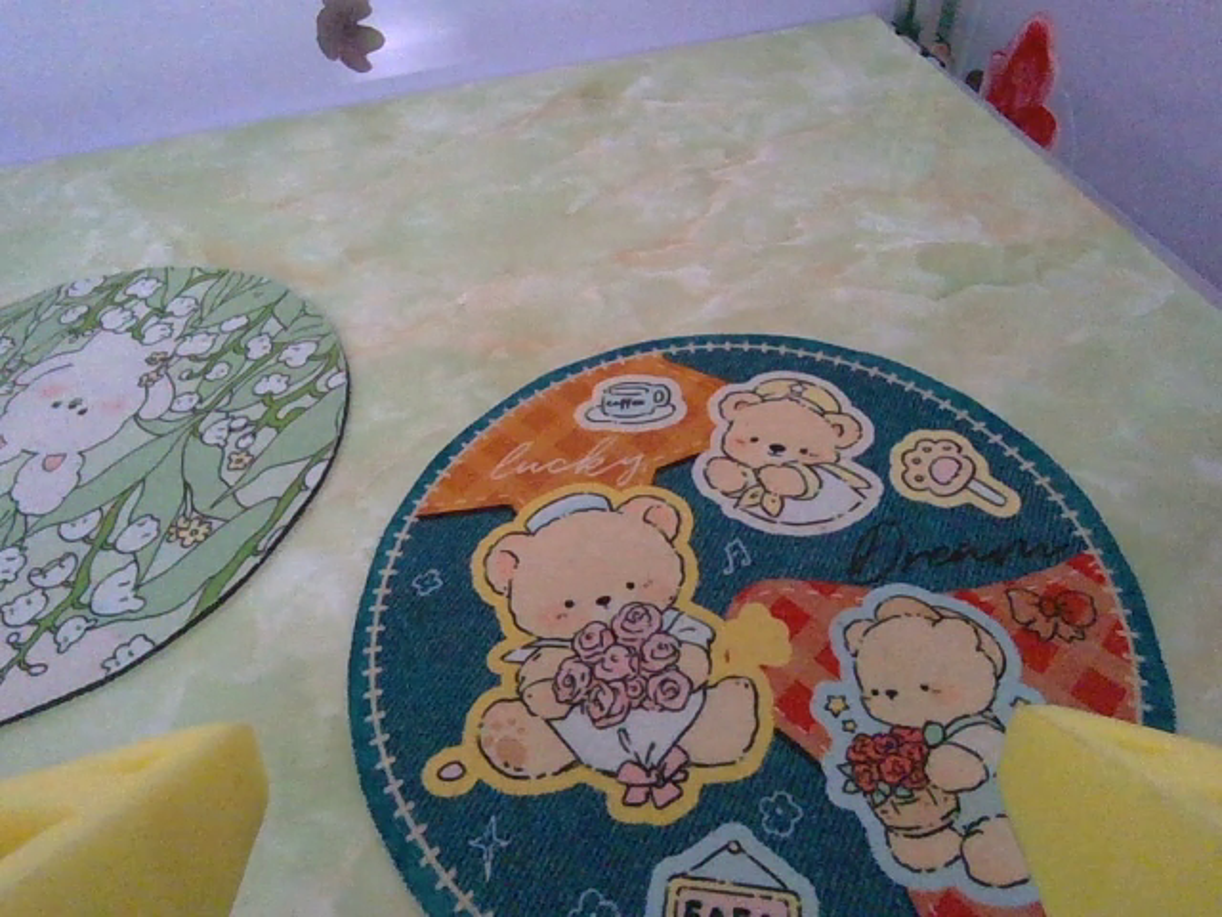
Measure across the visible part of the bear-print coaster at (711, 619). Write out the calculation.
Actual span ≈ 18.2 cm
Opposite edges: (356, 626), (1150, 626)
Apparent span = 1150 − 356 = 794 px
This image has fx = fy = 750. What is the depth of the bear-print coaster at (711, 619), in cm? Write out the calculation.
Depth = focal length × actual span / apparent span = 750 × 18.2 / 794 = 17.2 cm
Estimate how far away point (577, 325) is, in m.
0.245
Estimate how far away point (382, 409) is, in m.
0.226
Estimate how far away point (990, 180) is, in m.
0.280
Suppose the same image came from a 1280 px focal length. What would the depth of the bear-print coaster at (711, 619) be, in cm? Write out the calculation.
Depth = focal length × actual span / apparent span = 1280 × 18.2 / 794 = 29.3 cm
